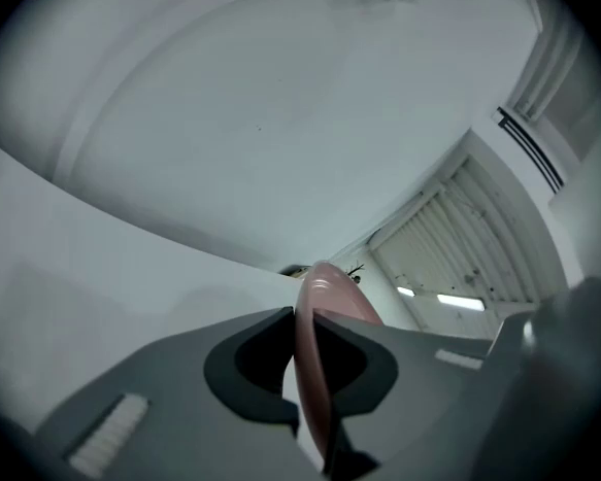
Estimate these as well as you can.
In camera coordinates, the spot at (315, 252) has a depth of 115.8 centimetres.
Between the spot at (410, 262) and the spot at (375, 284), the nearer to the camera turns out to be the spot at (410, 262).
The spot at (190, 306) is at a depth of 17.1 centimetres.
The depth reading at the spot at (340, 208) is 65.3 centimetres.
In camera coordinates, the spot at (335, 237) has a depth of 106.9 centimetres.
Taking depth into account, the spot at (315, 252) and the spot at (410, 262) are 323.9 centimetres apart.
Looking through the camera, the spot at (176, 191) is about 20.2 centimetres away.
